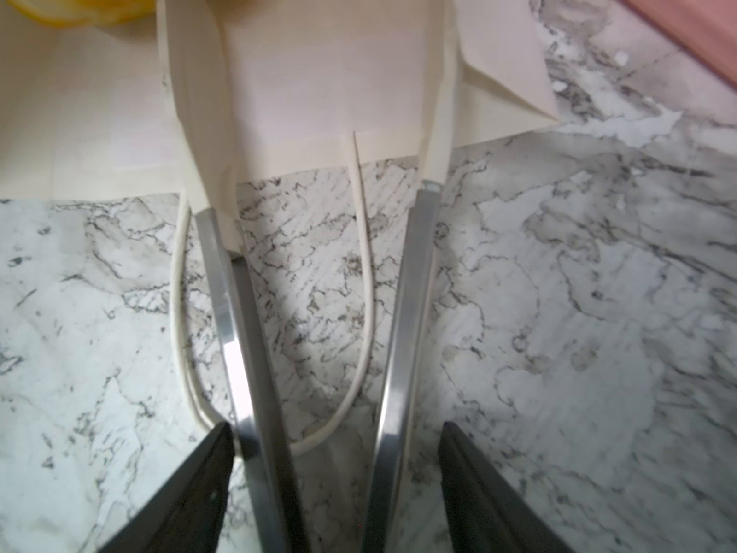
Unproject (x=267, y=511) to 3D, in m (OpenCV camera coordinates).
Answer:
(-0.030, 0.064, 0.090)

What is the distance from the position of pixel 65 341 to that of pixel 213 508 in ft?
0.289

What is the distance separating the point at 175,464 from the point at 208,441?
0.037 metres

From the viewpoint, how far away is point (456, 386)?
0.105 m

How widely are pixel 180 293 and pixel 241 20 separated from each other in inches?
4.34

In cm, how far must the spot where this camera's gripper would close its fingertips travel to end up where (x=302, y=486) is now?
2.1

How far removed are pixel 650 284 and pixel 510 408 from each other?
5.8 centimetres

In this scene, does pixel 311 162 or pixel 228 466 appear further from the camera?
pixel 311 162

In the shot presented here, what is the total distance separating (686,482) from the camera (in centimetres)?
10.1

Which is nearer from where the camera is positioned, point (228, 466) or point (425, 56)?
point (228, 466)

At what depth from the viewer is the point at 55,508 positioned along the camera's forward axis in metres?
0.101

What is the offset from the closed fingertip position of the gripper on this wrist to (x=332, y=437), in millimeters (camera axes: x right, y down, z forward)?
(-2, 2, 8)

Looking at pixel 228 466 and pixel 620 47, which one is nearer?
pixel 228 466

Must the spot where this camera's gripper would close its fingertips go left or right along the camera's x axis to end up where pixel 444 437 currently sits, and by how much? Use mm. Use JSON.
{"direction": "right", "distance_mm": 32}

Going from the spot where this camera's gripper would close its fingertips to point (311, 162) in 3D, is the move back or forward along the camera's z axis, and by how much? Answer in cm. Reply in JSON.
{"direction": "forward", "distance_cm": 2.1}

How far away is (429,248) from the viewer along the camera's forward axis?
0.337 feet

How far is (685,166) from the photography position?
0.372 ft

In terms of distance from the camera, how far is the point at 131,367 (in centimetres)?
10.7

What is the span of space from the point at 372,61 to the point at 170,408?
14.4 cm

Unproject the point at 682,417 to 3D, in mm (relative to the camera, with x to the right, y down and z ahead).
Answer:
(92, 39, 103)

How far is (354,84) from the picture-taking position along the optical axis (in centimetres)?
11.9

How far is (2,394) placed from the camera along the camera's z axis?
106 millimetres

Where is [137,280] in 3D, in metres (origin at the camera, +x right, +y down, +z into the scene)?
(-0.089, 0.002, 0.111)

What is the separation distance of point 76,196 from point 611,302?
0.203 meters

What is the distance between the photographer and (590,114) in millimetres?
116
